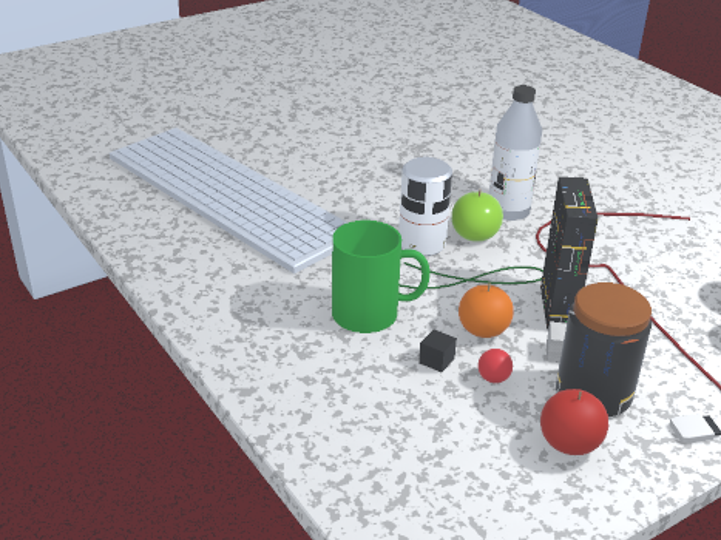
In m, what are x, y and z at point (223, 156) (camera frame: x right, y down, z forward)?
(-0.214, -0.177, 1.521)

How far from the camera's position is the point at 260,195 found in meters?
1.431

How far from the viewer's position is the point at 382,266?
1143mm

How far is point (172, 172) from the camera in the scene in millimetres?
1477

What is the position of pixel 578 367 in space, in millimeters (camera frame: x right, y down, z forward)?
(234, 105, 1053)

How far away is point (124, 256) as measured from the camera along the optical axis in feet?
4.322

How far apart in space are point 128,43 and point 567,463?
4.272 feet

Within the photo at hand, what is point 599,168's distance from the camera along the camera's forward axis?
1553mm

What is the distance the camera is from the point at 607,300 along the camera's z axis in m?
1.043

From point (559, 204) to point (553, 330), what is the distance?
0.151m

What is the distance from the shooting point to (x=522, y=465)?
1.020 metres

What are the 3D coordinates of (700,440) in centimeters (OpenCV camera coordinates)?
(36.4, 18.3, 105.3)

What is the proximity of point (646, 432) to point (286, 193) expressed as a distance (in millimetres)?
628

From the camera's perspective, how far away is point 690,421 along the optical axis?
1.066 meters

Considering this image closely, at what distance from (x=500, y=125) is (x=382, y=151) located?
274 millimetres

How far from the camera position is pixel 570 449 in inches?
39.60
